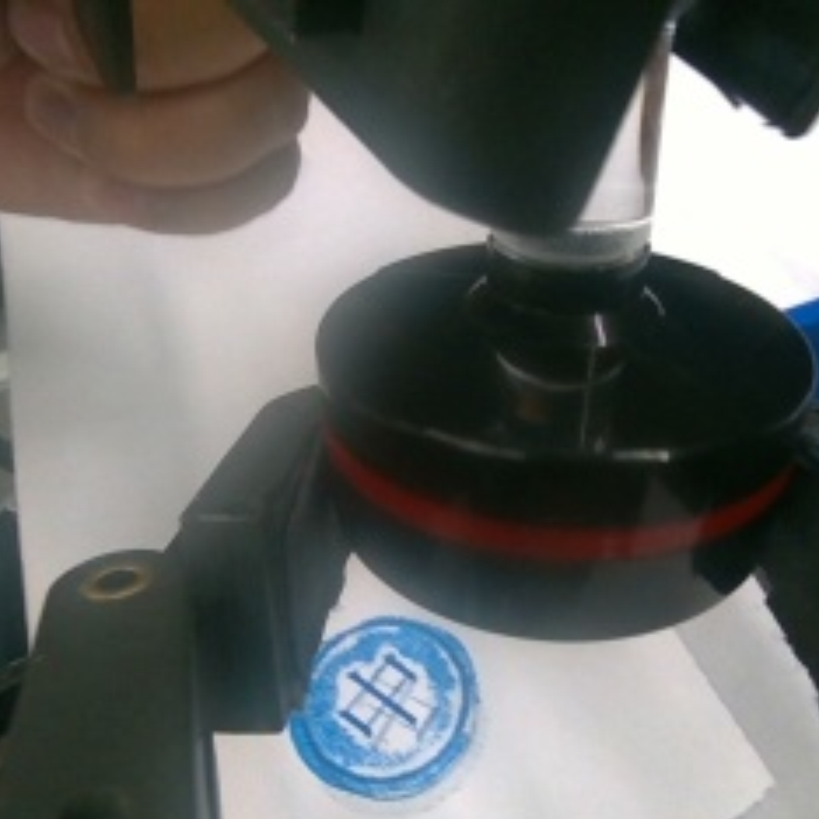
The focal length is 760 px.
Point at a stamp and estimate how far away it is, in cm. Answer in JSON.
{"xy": [383, 726], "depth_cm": 17.5}
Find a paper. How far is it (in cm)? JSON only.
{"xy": [610, 754], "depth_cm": 17.1}
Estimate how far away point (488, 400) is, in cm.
7.6
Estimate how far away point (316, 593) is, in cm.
8.3
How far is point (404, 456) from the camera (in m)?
0.077
